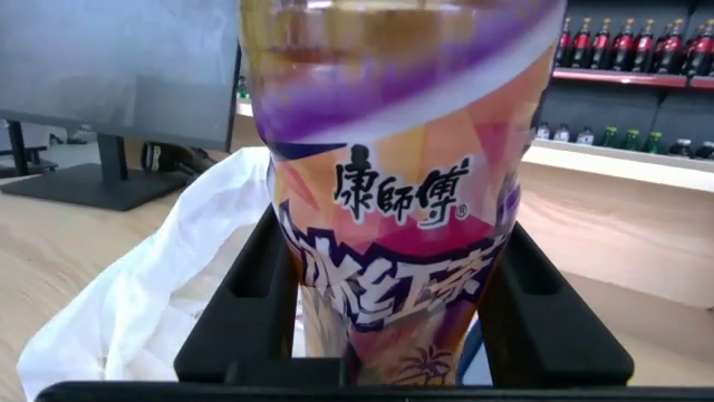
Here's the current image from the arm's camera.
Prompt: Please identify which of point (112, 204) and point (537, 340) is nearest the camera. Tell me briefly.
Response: Point (537, 340), by the look of it.

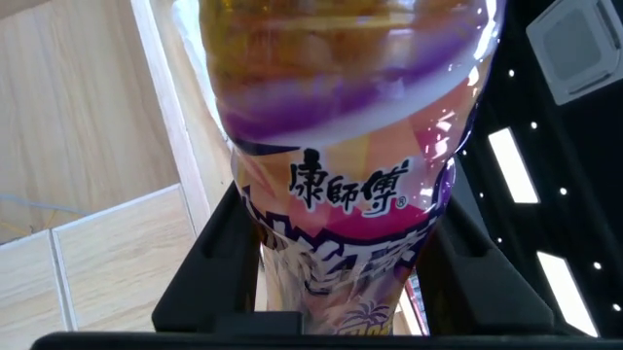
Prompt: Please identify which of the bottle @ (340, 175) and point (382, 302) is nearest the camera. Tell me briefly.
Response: The bottle @ (340, 175), by the look of it.

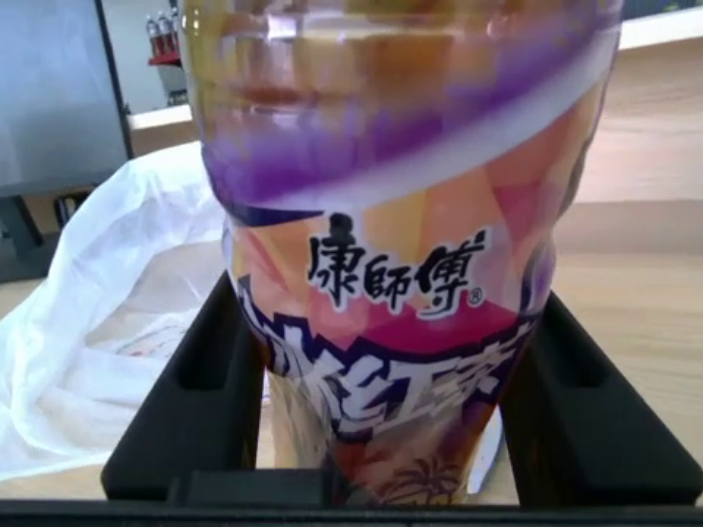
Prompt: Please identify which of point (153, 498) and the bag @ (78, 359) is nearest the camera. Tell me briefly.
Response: Point (153, 498), by the look of it.

